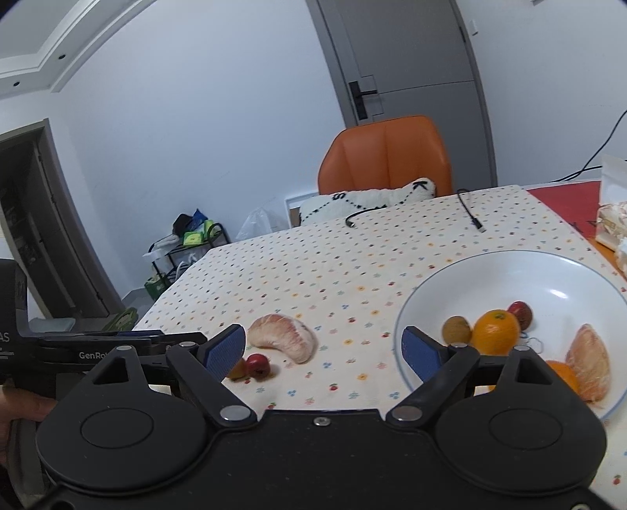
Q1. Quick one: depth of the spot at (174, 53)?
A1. ~143 centimetres

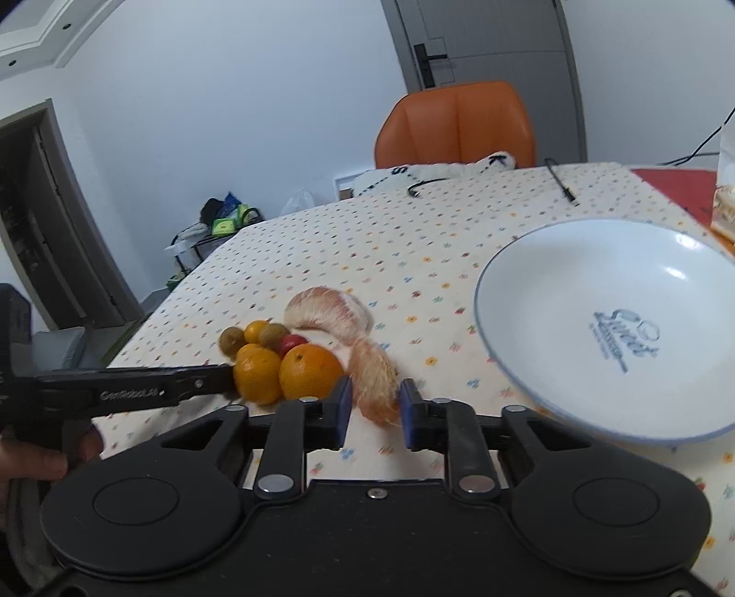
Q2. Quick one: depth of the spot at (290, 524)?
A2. ~5 centimetres

